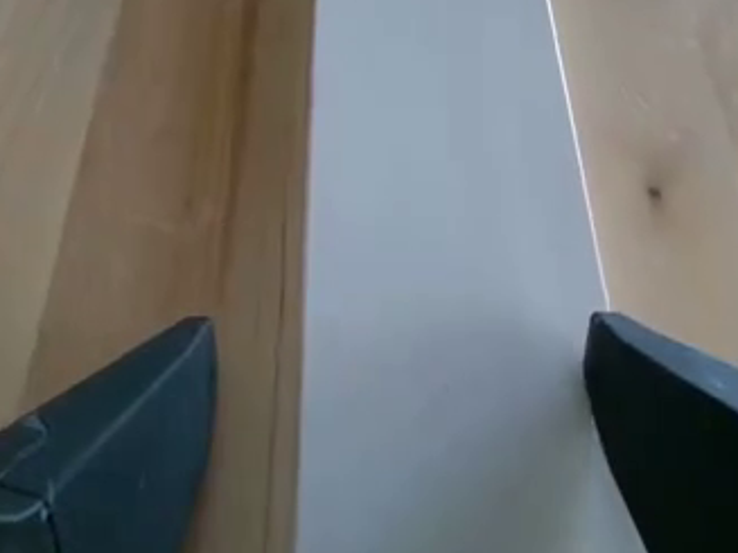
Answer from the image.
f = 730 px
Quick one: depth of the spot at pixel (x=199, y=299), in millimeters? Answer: It's 120 mm away.
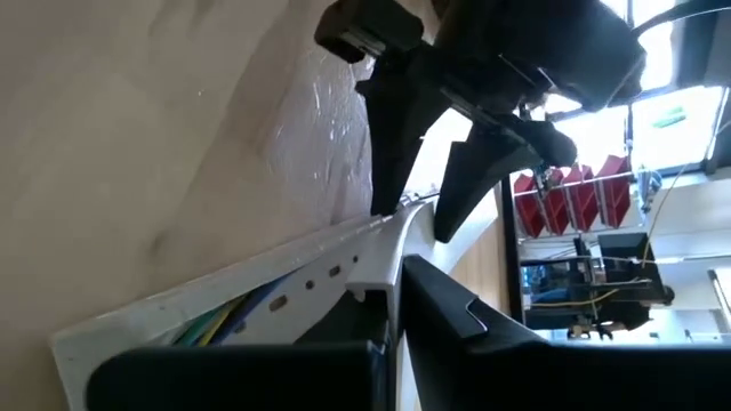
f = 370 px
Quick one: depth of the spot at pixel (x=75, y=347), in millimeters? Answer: It's 113 mm away.
